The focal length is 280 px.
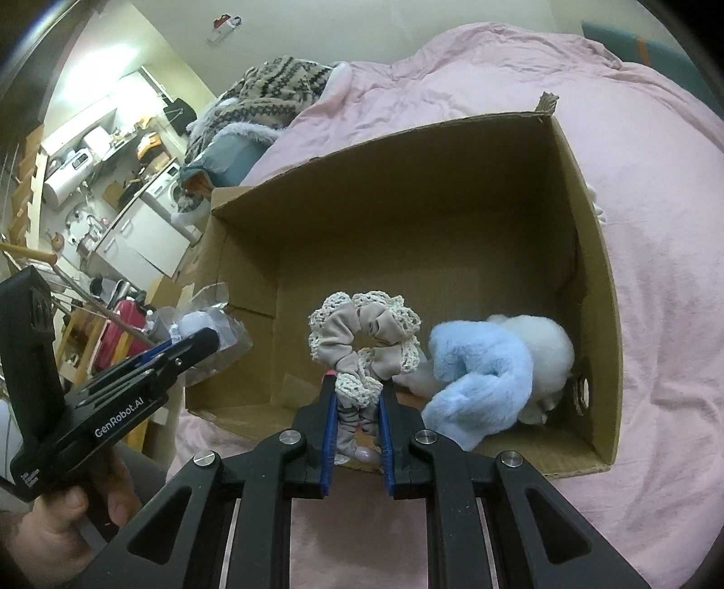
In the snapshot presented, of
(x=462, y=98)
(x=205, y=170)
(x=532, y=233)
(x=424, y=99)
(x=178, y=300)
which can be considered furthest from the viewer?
(x=178, y=300)

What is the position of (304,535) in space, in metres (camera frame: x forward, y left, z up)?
(0.175, 0.047, -0.185)

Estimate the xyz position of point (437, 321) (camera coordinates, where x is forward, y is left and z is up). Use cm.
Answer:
(21.3, -6.1, -0.6)

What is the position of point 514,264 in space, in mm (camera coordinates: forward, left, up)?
(192, -121, 39)

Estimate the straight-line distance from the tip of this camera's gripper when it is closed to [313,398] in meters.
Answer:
0.13

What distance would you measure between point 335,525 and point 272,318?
21.5cm

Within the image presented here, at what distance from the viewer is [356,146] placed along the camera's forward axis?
15.2cm

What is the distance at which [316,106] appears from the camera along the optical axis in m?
0.65

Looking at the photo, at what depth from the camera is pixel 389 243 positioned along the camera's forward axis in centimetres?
24.7

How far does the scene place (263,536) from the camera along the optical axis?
0.04 m

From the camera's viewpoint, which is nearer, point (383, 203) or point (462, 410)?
point (462, 410)

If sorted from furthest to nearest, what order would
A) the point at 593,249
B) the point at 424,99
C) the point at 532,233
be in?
the point at 424,99 > the point at 532,233 > the point at 593,249

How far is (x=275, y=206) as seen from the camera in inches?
8.65

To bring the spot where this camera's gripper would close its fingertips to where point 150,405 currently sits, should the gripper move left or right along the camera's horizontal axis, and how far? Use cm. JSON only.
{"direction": "left", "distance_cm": 10.4}

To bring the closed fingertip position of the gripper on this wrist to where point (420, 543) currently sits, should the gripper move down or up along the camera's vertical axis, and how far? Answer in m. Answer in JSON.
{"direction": "down", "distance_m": 0.121}

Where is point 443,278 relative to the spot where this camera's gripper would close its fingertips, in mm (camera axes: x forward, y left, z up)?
(88, -66, 65)

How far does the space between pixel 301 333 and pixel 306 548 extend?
20.6 cm

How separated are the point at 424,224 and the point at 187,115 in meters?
3.41

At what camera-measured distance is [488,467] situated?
0.218ft

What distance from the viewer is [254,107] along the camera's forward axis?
1.731 feet

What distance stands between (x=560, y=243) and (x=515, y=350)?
97 mm

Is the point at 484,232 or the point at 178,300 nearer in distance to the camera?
the point at 484,232

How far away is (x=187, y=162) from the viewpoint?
2.413 ft

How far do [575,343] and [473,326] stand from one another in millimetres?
74

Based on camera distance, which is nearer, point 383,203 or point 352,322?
point 352,322

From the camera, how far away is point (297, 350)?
27.1 centimetres

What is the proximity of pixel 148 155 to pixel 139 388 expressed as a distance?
3.31 meters
